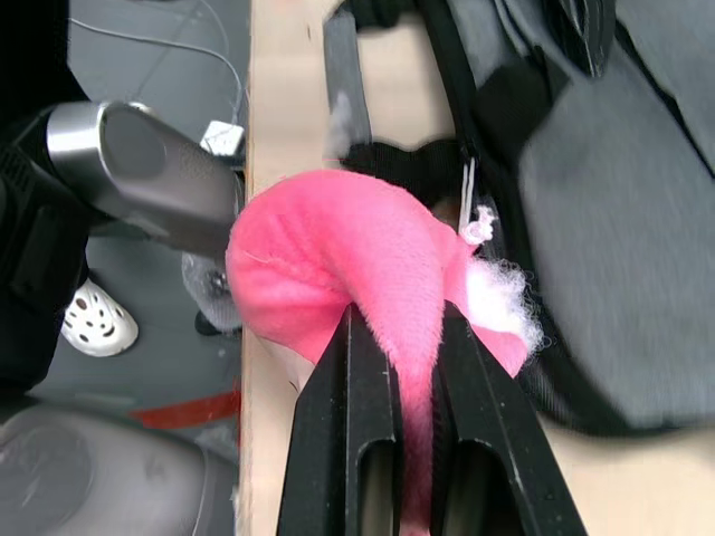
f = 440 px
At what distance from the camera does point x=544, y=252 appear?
approx. 146 mm
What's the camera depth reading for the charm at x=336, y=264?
approx. 91 mm
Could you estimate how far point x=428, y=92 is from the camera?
approx. 217 mm
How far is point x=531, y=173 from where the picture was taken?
approx. 162 mm
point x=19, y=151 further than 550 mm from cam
no
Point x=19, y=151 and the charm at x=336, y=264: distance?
approx. 269 mm
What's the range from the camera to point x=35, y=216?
approx. 253 mm
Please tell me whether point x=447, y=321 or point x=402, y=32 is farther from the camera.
point x=402, y=32
